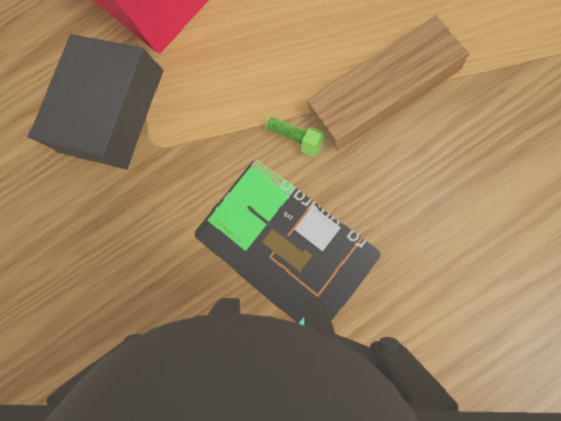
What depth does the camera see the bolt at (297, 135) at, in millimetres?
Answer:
225 mm.
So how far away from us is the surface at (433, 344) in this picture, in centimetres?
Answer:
20.4 cm.
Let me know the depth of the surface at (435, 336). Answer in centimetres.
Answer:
20.4 cm.
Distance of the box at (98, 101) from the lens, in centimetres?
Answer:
23.0 cm.
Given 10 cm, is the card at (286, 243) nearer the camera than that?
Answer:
No.
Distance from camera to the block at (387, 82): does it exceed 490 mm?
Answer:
No.
